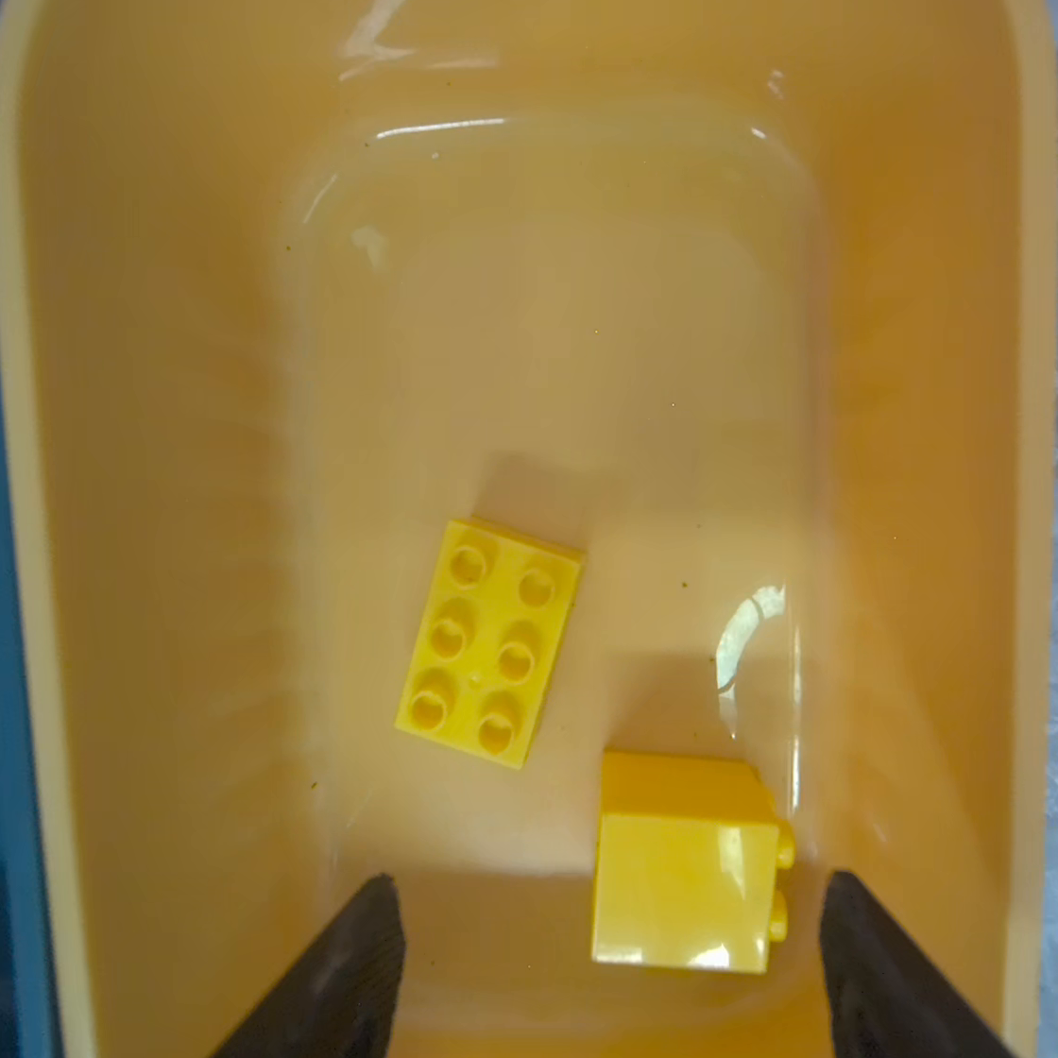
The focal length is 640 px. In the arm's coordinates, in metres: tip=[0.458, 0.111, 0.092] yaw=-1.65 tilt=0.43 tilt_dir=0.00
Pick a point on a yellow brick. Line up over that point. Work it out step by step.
Yellow brick: at (684, 870)
Going straight down, the gripper lands at: (607, 770)
Offset right in the picture ≈ 0.016 m
Offset up in the picture ≈ -0.016 m
Picture right, in the arm's axes = (cos(yaw), sin(yaw)) = (cos(-1.65), sin(-1.65)) = (-0.079, -0.997)
Picture up, in the arm's axes = (-sin(yaw), cos(yaw)) = (0.997, -0.079)
Move = offset right × picture right + offset up × picture up = 0.016 × (-0.079, -0.997) + (-0.016) × (0.997, -0.079) = (-0.017, -0.015) m
New position = tip + move = (0.458, 0.111) + (-0.017, -0.015) = (0.441, 0.096) m
Length of the move = √((-0.017)² + (-0.015)²) = 0.023 m
Lined up before the move (within 0.02 m)? 0.023 ≥ 0.02, so no
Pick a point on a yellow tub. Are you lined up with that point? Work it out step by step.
Yellow tub: at (136, 486)
Going straight down, the gripper lands at: (607, 770)
Offset right in the picture ≈ -0.086 m
Offset up in the picture ≈ 0.060 m
Picture right, in the arm's axes = (cos(yaw), sin(yaw)) = (cos(-1.65), sin(-1.65)) = (-0.079, -0.997)
Picture up, in the arm's axes = (-sin(yaw), cos(yaw)) = (0.997, -0.079)
Move = offset right × picture right + offset up × picture up = -0.086 × (-0.079, -0.997) + 0.060 × (0.997, -0.079) = (0.067, 0.081) m
New position = tip + move = (0.458, 0.111) + (0.067, 0.081) = (0.525, 0.192) m
Length of the move = √(0.067² + 0.081²) = 0.105 m
Lined up (within 0.02 m)? 0.105 ≥ 0.02, so no
